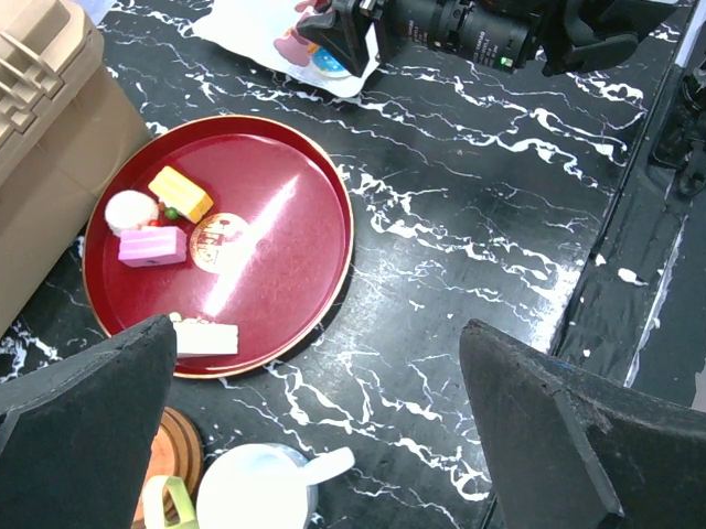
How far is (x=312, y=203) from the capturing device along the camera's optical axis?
0.532 meters

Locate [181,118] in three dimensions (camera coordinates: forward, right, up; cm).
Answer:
(58.7, -21.6, 18.4)

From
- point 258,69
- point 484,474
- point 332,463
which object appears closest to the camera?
point 332,463

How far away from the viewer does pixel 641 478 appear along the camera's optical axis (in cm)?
6.7

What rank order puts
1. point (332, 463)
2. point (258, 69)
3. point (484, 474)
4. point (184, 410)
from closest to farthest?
point (332, 463) < point (484, 474) < point (184, 410) < point (258, 69)

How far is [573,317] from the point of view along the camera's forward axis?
1.569ft

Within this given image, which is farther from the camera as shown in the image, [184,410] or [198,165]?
[198,165]

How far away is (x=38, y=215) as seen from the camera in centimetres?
46.8

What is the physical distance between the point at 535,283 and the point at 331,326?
0.688 ft

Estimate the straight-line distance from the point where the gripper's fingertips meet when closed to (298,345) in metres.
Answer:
0.346

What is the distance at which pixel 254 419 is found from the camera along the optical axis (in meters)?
0.466

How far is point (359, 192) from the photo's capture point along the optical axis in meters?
0.536

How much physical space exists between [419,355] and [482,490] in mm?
132

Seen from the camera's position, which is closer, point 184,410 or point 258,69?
point 184,410

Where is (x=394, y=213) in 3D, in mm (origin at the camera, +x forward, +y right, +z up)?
(525, 44, 56)

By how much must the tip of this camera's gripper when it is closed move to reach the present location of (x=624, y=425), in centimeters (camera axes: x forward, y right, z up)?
(-7.8, 5.1, -0.4)

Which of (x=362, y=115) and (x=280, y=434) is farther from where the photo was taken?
(x=362, y=115)

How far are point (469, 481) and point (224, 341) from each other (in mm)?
267

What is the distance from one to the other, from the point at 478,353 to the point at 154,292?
45.4cm

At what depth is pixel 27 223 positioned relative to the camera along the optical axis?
46.1cm

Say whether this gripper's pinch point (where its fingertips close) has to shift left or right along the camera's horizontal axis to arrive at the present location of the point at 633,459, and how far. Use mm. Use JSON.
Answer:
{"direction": "right", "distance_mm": 51}

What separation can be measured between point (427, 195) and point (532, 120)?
149 millimetres

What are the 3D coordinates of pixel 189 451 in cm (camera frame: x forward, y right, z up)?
(43.1, -15.2, -17.4)

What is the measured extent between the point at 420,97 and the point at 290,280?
0.877 feet

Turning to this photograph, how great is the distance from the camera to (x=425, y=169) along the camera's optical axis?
539 millimetres

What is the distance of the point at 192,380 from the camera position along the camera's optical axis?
0.482 m

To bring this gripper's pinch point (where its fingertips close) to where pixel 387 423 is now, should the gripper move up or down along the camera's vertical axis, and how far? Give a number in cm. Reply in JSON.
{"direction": "down", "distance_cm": 13.3}
